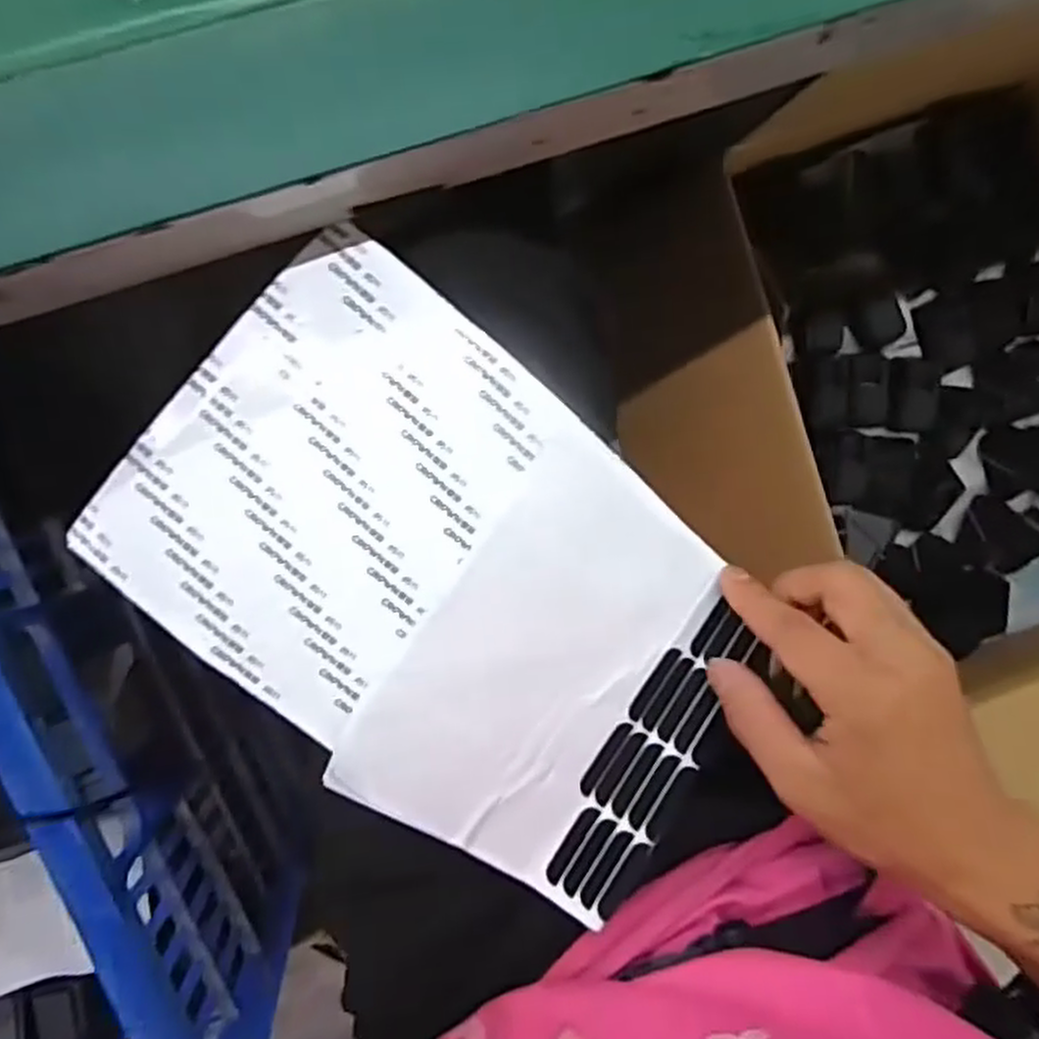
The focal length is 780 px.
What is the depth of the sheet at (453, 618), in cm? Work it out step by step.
Opposite edges: (197, 367), (673, 812)
True size: about 26.8 cm
Size in the image = sqrt((673 - 197)^2 + (812 - 367)^2) = 652 px
Depth = focal length * true size / size in the image = 780 * 26.8 / 652 = 32.1 cm
